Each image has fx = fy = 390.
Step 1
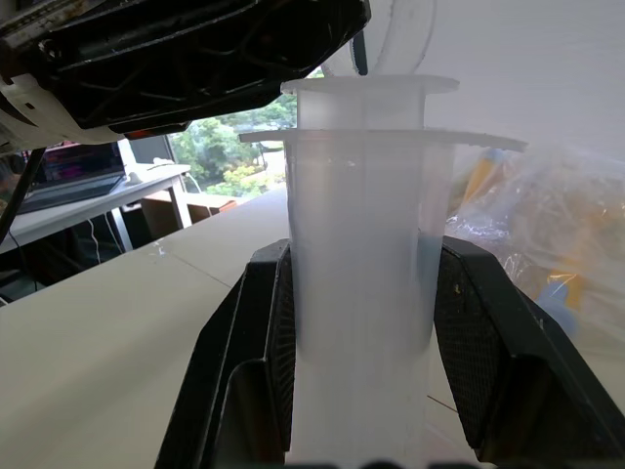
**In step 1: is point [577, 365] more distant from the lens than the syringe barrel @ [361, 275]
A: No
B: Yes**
A

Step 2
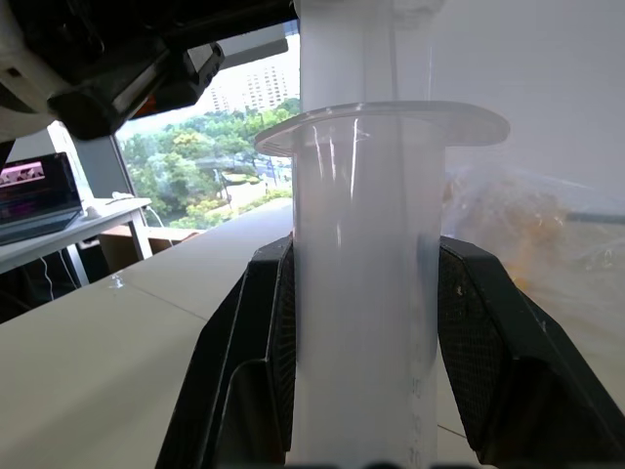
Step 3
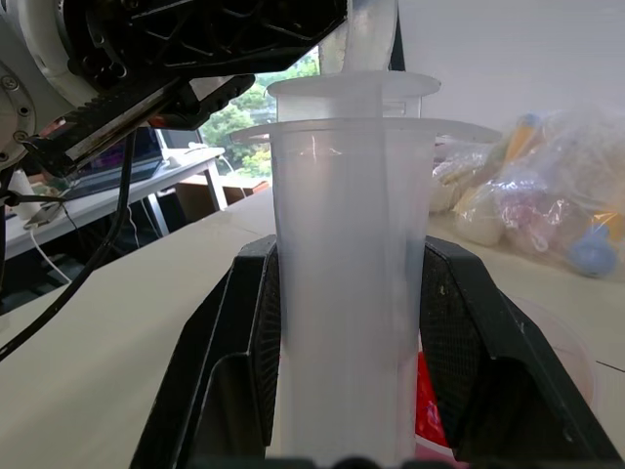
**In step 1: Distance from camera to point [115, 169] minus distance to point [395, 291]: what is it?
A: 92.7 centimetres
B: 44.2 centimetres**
A

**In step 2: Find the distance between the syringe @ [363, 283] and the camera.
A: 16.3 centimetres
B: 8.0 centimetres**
B

